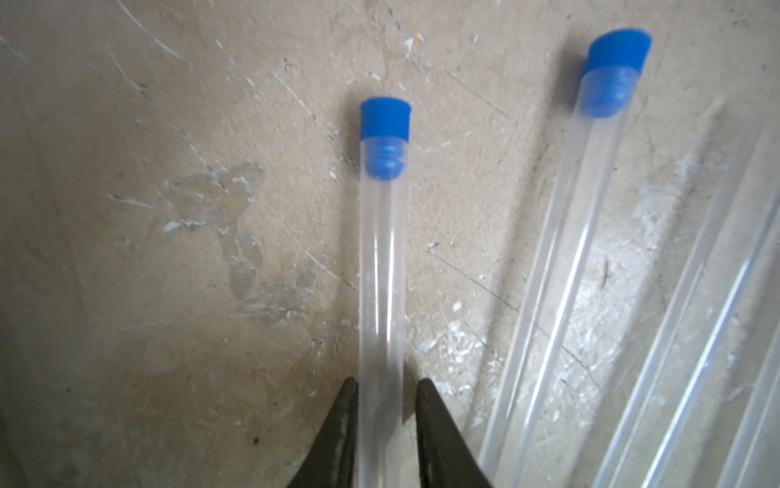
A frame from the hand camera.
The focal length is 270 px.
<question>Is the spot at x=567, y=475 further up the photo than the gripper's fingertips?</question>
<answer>no</answer>
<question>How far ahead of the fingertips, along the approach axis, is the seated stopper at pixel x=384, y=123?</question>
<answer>2.3 cm</answer>
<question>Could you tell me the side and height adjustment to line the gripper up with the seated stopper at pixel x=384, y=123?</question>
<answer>left: 0.1 cm, up: 8.1 cm</answer>
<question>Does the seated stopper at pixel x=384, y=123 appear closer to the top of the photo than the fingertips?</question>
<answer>yes</answer>
